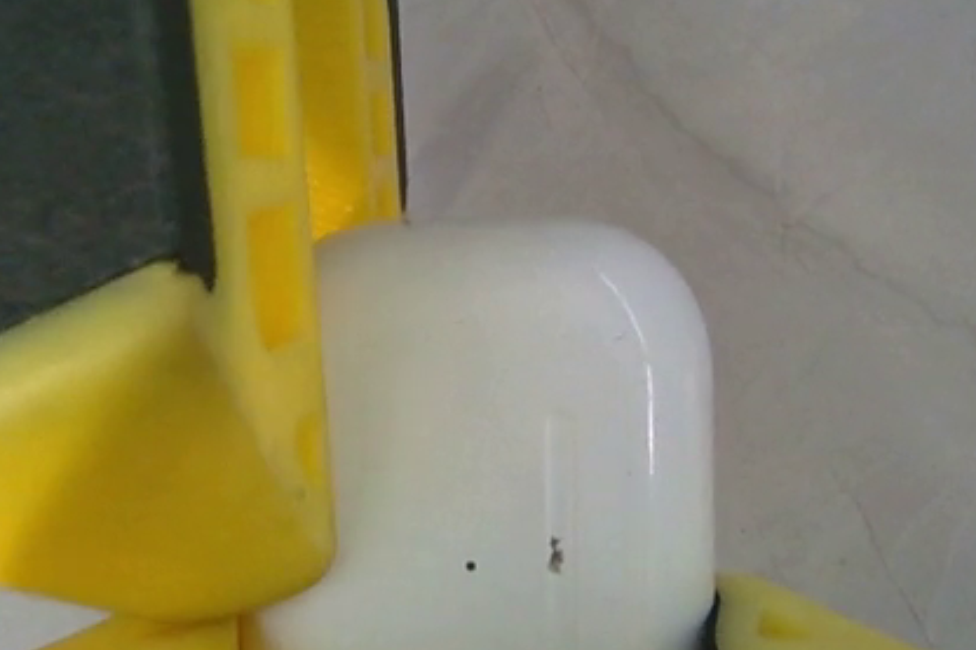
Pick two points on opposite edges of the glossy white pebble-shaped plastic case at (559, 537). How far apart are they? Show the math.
Real size ≈ 3.3 cm
Edge pixels: (339, 537), (712, 537)
Apparent size = 712 - 339 = 373 px
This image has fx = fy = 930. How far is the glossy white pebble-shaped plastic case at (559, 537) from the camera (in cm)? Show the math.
Distance = focal length × real size / apparent size = 930 × 3.3 / 373 = 8.2 cm
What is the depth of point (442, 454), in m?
0.078
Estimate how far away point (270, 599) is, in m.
0.077
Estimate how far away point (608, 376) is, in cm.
7.9
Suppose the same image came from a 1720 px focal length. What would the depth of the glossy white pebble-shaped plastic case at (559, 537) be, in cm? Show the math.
Distance = focal length × real size / apparent size = 1720 × 3.3 / 373 = 15.2 cm
